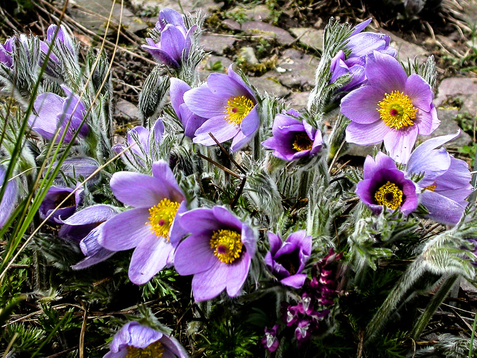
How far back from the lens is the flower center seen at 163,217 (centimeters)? It's about 34.9 centimeters away.
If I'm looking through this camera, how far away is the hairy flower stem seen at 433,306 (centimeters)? The depth is 36.6 centimeters.
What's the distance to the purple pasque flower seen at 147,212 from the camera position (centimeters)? Its depth is about 35.5 centimeters.
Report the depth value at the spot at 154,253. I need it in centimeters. That's 34.8 centimeters.
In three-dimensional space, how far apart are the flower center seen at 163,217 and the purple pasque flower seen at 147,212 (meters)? roughly 0.011 meters
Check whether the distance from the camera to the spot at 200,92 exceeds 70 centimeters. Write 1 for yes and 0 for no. 0
